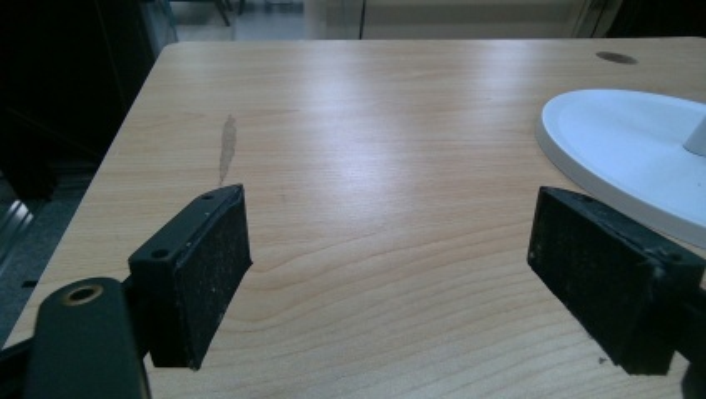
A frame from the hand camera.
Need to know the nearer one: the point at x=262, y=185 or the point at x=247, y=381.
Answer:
The point at x=247, y=381.
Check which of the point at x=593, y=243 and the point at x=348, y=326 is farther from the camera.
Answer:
The point at x=348, y=326.
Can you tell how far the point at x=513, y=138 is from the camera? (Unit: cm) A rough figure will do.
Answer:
27 cm.
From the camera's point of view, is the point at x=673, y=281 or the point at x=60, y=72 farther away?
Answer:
The point at x=60, y=72.
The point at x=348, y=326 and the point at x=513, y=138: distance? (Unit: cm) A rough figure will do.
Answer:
20 cm.
